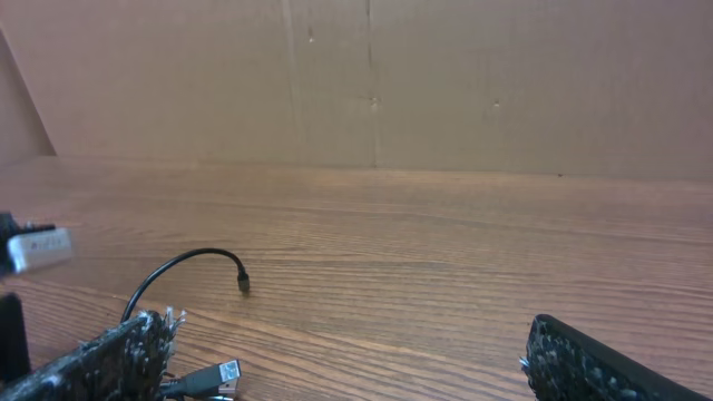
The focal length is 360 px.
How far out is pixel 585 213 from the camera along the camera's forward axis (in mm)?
462

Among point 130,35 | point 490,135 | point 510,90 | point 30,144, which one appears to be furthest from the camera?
point 30,144

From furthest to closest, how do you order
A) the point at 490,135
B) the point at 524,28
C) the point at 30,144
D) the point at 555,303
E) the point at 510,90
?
the point at 30,144, the point at 490,135, the point at 510,90, the point at 524,28, the point at 555,303

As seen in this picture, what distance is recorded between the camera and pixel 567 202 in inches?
19.35

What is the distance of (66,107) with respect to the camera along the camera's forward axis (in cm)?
81.2

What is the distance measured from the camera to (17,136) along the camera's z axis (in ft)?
2.861

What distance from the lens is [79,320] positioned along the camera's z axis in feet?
1.193

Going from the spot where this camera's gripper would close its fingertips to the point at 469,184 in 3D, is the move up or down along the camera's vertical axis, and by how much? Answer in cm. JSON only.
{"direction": "up", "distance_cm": 5.7}

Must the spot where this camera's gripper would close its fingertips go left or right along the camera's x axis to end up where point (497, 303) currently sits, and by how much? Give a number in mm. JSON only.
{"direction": "right", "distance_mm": 135}

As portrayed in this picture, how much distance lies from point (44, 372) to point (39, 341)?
38.8cm

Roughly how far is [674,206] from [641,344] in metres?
0.273

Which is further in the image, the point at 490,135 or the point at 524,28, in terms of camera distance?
the point at 490,135

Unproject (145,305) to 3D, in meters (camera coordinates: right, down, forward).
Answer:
(-0.217, 0.112, 0.374)

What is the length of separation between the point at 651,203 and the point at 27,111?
4.105 ft

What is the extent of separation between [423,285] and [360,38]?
0.397 metres

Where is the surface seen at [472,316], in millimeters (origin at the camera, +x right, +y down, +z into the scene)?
(108, 107, 326)

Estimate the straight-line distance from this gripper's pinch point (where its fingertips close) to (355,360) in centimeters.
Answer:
22.3

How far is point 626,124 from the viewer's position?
510 millimetres

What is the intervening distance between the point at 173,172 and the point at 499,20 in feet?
2.084

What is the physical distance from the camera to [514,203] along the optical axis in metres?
0.500

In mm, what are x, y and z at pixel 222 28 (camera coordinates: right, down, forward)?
(-227, -295, 623)

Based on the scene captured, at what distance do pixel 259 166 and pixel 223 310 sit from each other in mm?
390

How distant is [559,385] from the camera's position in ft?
0.268

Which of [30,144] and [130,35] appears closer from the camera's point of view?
[130,35]

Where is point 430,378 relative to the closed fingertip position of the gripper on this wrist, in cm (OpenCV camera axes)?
(5.9, 10.3, 18.1)

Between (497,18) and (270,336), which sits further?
(497,18)

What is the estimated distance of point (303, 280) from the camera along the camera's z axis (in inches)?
15.43
